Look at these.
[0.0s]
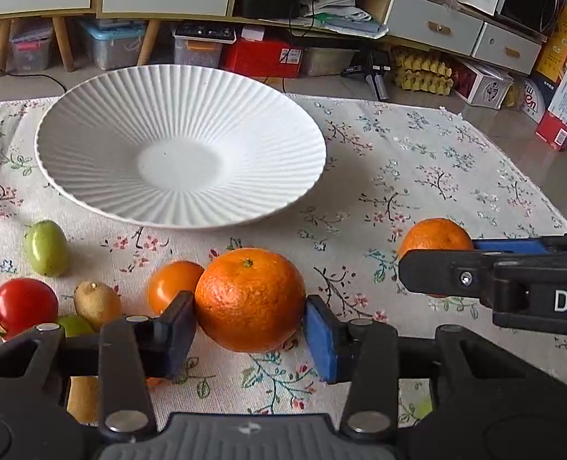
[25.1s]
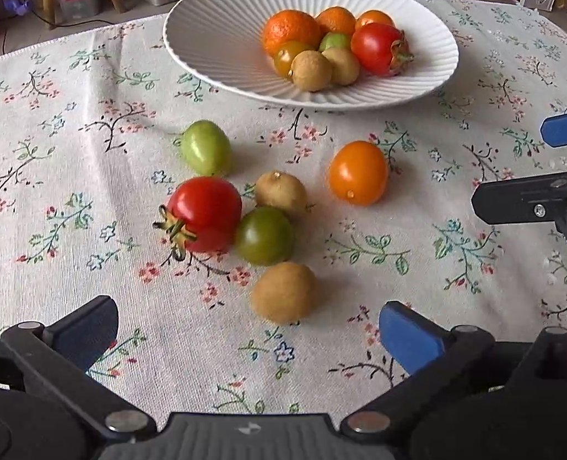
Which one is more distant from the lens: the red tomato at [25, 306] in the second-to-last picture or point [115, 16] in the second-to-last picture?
Ranking the red tomato at [25, 306] in the second-to-last picture and point [115, 16] in the second-to-last picture by depth, the farther comes out as point [115, 16] in the second-to-last picture.

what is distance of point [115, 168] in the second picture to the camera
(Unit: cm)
Point [115, 168] in the second picture appears at a camera distance of 22.5 cm.

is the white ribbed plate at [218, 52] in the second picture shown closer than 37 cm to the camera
yes

